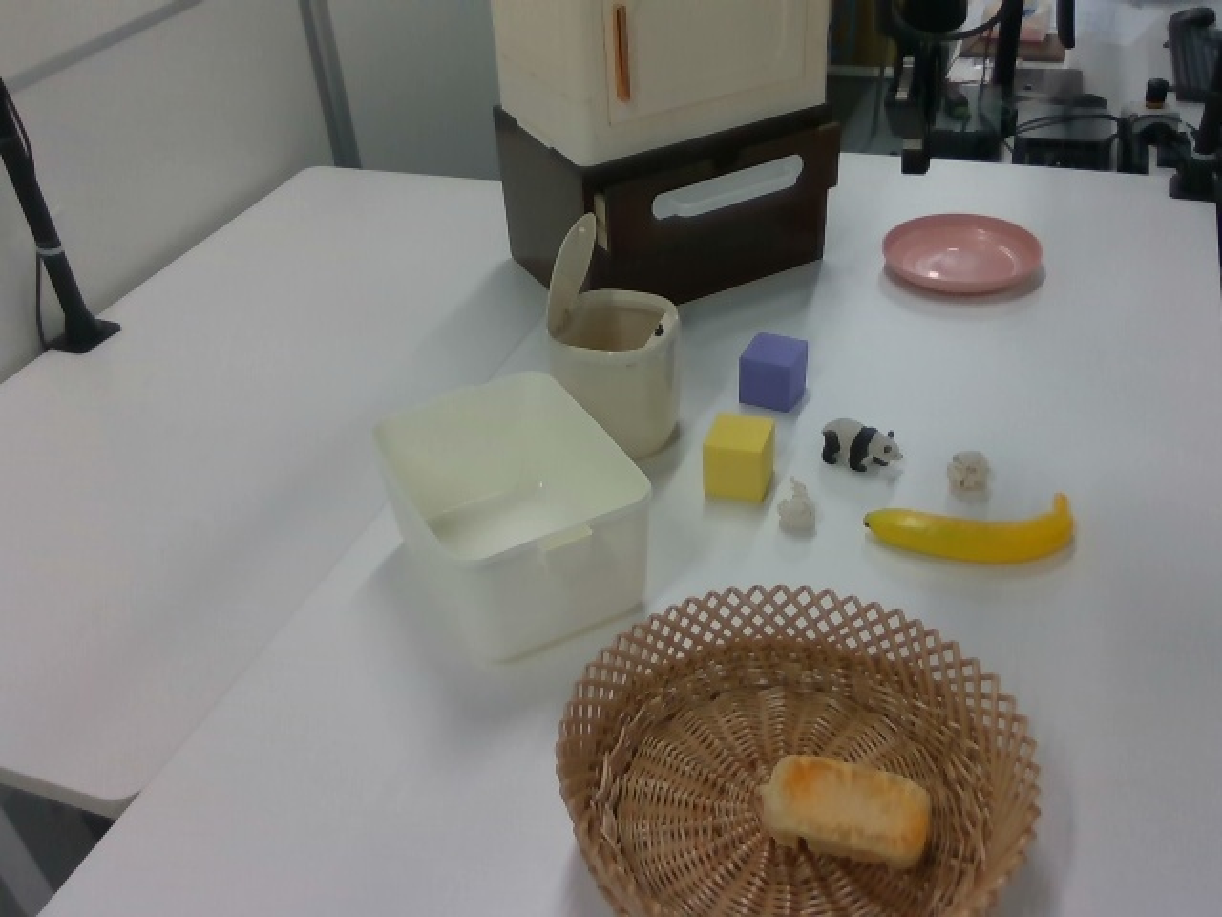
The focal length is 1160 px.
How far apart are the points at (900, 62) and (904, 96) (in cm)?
2.9
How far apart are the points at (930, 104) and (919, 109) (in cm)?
3.4
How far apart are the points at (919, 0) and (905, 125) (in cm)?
10.5
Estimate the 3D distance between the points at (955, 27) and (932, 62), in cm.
3.3
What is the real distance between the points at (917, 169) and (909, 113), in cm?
7.8
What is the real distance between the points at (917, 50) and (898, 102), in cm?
4.2
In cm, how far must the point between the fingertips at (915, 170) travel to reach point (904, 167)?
1.2
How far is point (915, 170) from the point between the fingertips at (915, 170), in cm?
1.3
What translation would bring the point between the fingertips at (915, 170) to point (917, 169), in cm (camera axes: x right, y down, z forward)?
-0.2, 0.2, -1.5
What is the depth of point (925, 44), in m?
0.933
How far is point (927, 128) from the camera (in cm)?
98.7
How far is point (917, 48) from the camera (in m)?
0.927
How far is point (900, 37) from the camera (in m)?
0.928
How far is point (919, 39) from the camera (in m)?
0.923
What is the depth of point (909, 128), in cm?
97.6
